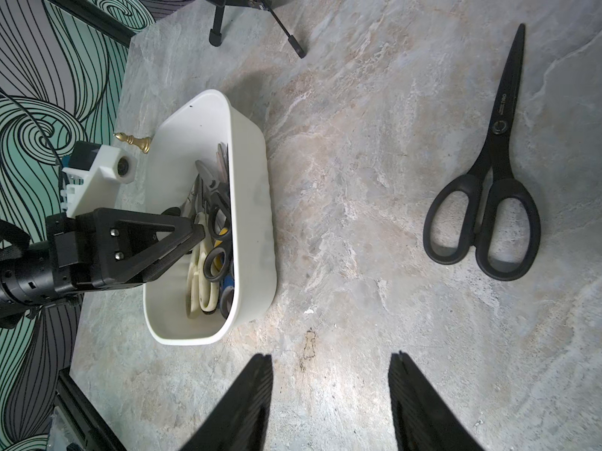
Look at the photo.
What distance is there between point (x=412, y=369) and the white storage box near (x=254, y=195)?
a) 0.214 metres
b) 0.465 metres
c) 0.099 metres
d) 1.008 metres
a) 0.214 metres
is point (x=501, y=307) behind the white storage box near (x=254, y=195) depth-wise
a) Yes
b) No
b) No
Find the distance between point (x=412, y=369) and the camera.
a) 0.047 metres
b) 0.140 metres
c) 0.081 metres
c) 0.081 metres
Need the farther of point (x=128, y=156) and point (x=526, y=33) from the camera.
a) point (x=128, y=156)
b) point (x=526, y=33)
a) point (x=128, y=156)
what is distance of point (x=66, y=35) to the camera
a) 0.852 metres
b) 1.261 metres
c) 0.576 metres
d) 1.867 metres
c) 0.576 metres
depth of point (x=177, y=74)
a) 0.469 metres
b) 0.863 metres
a) 0.469 metres
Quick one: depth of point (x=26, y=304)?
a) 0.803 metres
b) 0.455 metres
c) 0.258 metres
c) 0.258 metres
